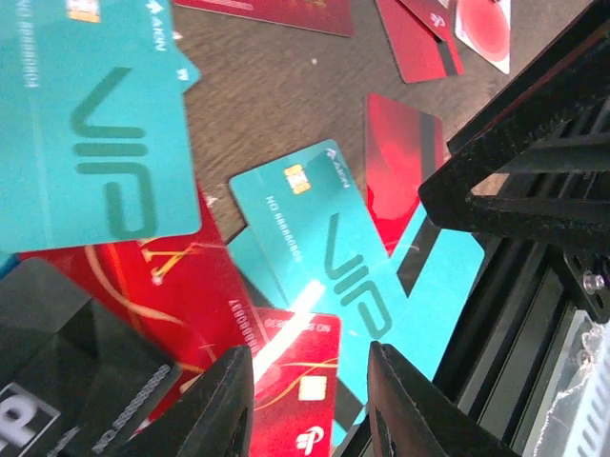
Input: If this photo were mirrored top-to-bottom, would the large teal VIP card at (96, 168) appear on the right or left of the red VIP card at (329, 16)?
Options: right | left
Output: left
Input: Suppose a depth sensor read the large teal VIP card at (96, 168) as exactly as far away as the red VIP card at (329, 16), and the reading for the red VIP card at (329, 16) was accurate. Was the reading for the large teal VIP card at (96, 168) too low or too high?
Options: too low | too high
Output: too high
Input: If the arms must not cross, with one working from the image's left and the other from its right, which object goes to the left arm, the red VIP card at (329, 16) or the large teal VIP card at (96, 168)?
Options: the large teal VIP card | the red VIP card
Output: the large teal VIP card
